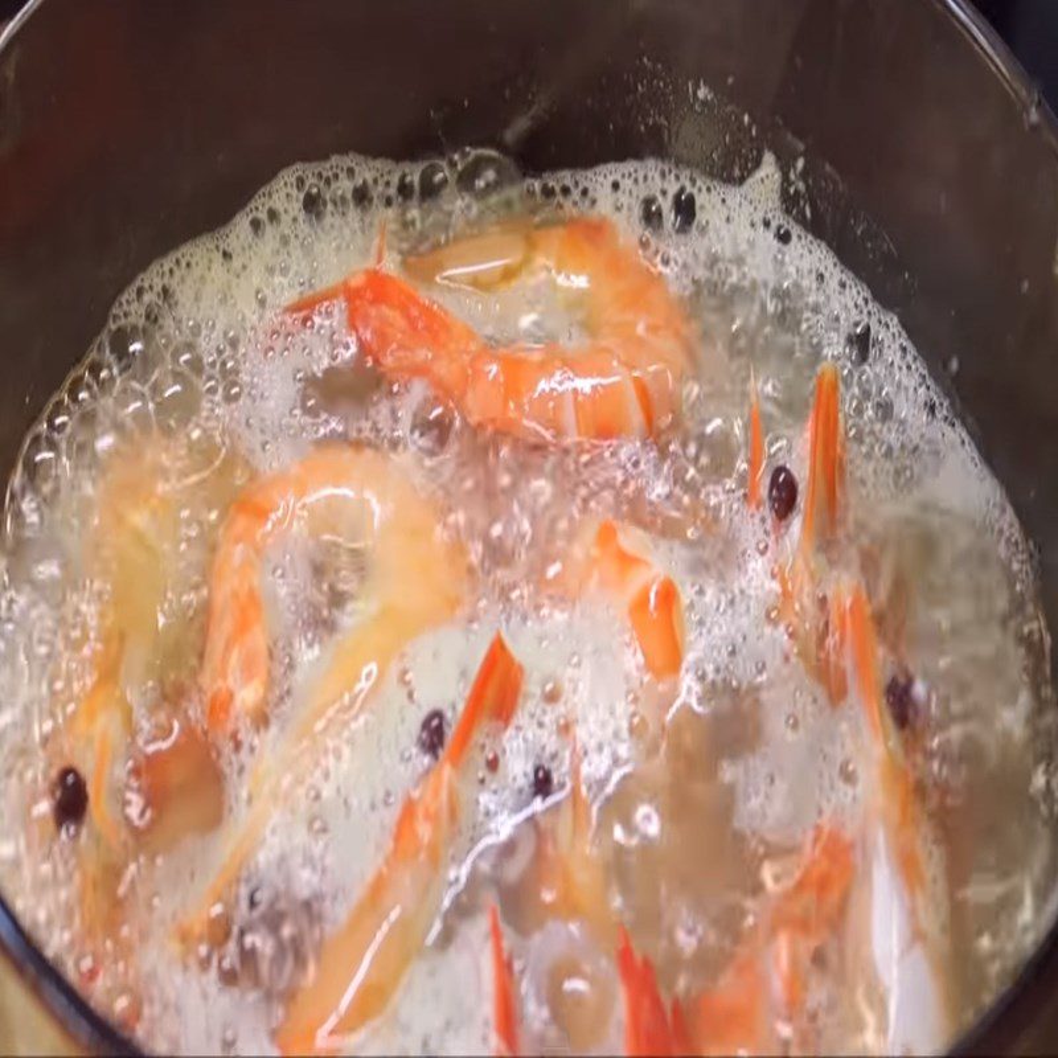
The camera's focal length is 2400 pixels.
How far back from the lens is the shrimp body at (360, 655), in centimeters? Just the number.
33.5
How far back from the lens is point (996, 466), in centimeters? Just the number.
35.8
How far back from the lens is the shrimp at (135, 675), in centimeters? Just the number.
33.9
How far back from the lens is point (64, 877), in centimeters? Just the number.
31.9
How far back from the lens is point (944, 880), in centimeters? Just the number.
32.1
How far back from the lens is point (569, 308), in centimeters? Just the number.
37.6
